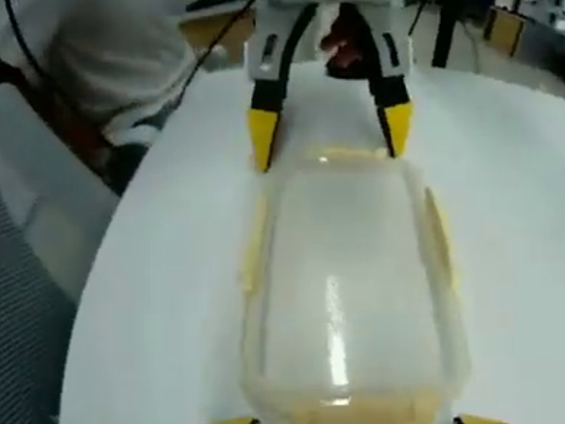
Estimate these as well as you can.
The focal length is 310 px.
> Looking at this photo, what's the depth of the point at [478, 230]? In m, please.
0.183
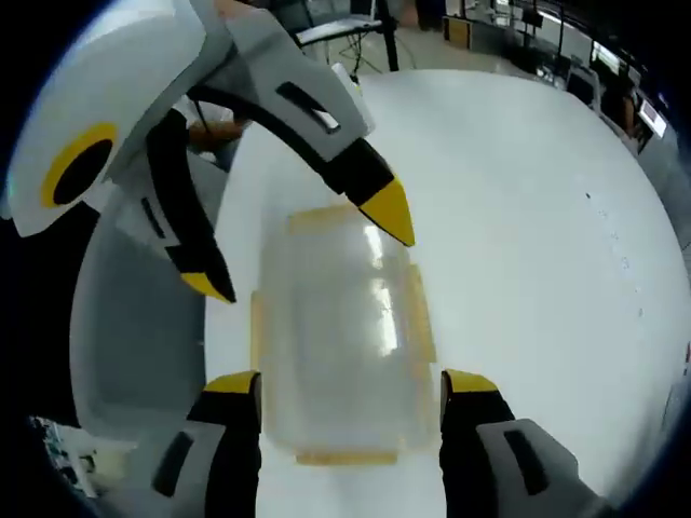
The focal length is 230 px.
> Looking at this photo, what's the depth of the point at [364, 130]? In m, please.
0.071
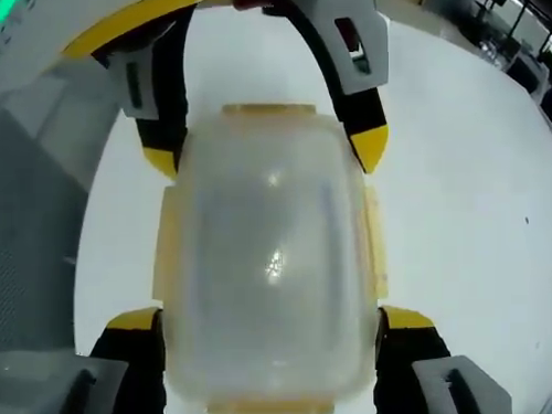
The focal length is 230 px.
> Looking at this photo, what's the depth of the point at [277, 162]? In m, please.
0.146
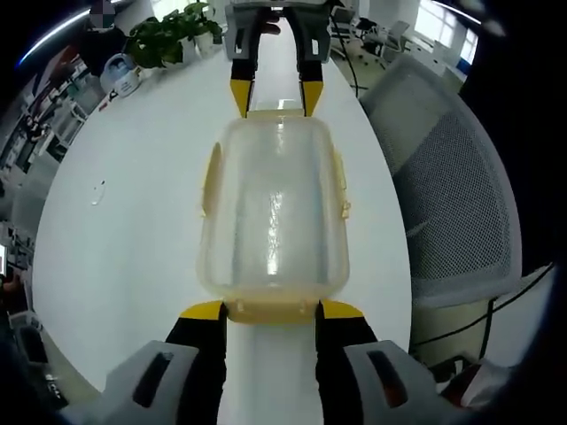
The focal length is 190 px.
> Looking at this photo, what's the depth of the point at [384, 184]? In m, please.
0.259
